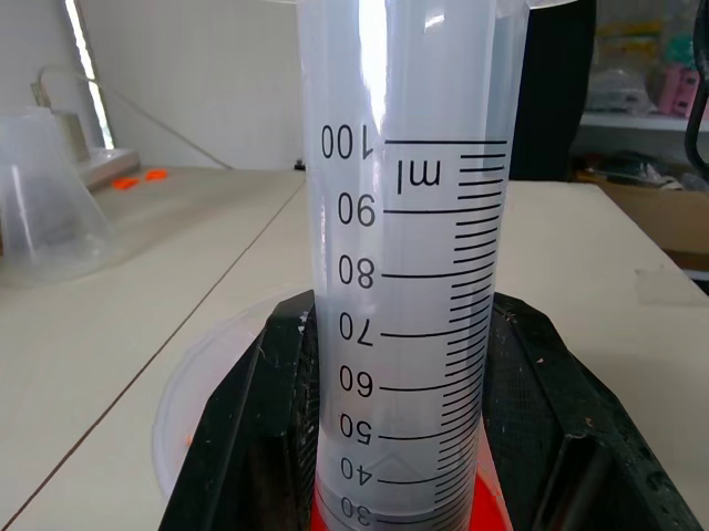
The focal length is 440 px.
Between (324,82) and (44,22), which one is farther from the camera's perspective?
(44,22)

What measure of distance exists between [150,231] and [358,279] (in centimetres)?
45.8

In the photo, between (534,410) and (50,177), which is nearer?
(534,410)

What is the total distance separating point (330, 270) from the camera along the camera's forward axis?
0.074m

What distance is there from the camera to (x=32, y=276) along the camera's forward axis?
1.234ft

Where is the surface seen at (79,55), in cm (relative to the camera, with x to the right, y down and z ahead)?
(-58.2, -45.3, 92.3)

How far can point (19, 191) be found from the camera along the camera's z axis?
0.352 metres

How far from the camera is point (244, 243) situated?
1.446 ft

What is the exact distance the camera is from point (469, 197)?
2.60 inches

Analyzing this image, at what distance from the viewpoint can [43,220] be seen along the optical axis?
36.6cm

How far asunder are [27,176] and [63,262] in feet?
0.251

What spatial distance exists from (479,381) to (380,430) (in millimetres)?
20

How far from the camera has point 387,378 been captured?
0.243ft

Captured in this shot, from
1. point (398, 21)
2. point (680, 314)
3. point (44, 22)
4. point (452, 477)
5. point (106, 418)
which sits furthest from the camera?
point (44, 22)

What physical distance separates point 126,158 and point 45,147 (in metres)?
0.332

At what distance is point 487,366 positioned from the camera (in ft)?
0.275

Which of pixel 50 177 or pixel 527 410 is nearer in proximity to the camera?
pixel 527 410

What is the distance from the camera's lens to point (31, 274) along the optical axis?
0.376 m

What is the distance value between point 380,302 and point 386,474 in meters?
0.033

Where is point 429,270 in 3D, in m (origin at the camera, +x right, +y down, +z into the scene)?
(0.012, 0.000, 0.068)

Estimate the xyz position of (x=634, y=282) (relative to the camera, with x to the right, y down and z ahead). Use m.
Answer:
(0.235, 0.012, 0.364)

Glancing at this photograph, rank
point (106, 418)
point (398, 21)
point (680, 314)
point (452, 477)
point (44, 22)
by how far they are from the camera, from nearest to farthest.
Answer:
1. point (398, 21)
2. point (452, 477)
3. point (106, 418)
4. point (680, 314)
5. point (44, 22)
